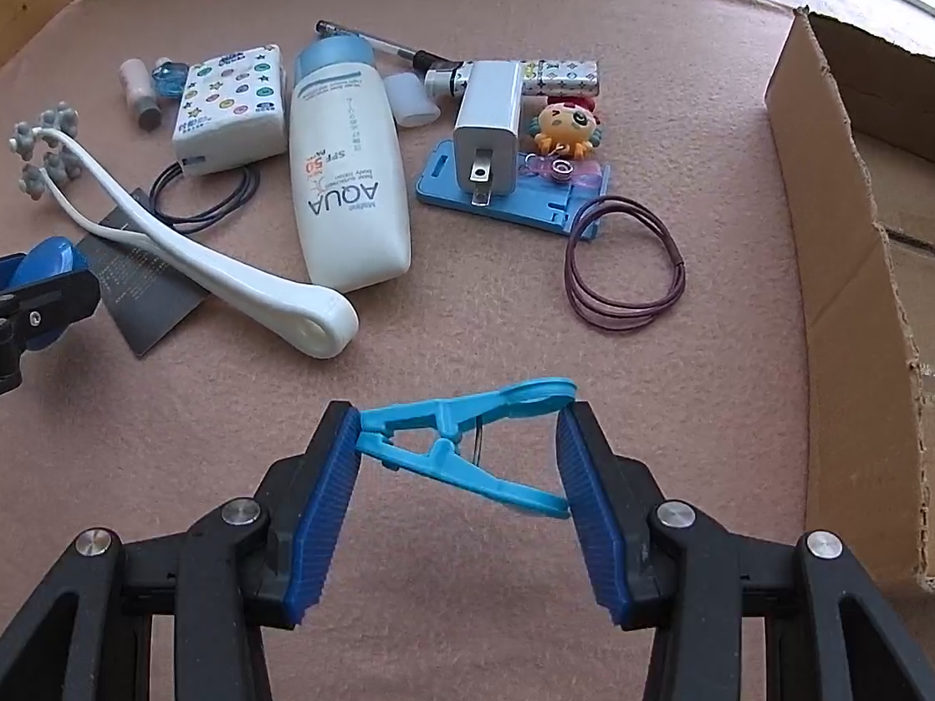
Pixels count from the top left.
**Question:** If the white charger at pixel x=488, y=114 were moved halfway toward the black card at pixel x=145, y=292, would it then be right of the black card at pixel x=145, y=292 in the camera's view? Answer in JSON.
**Answer:** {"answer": "yes"}

**Question:** With the photo rotated by two full turns, is the black card at pixel x=145, y=292 to the right or left of the white charger? Answer in JSON.
**Answer:** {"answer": "left"}

**Question:** If air were blown at the cardboard box at pixel x=883, y=190 from the outside inward toward the photo's middle, which way would the cardboard box at pixel x=883, y=190 be pushed, left or right? Answer in JSON.
**Answer:** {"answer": "left"}

